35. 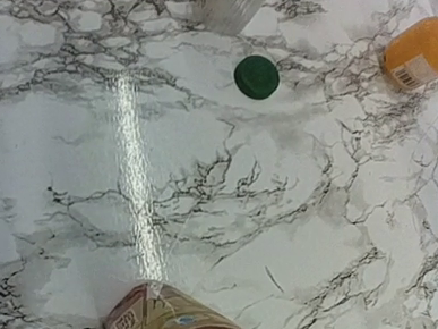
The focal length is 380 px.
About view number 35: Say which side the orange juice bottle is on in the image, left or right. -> right
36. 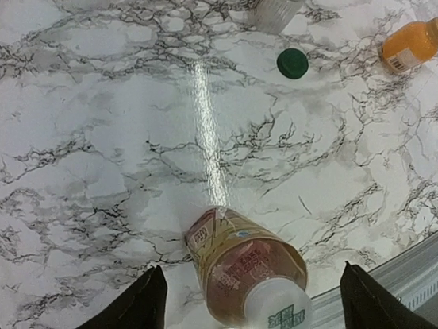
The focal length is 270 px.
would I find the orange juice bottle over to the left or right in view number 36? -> right
